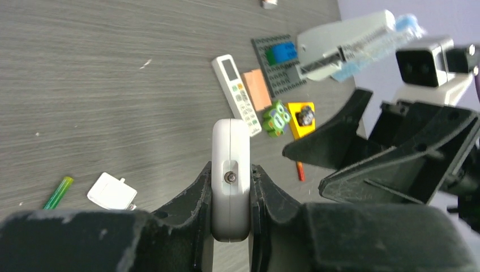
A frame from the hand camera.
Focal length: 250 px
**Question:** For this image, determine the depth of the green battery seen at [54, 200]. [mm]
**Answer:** 256 mm

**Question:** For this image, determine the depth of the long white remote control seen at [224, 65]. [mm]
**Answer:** 423 mm

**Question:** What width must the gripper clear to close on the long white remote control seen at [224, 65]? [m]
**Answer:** 0.038 m

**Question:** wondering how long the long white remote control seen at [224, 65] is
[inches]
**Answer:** 5.9 in

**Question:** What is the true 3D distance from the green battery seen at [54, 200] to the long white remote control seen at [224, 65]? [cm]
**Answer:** 30.5 cm

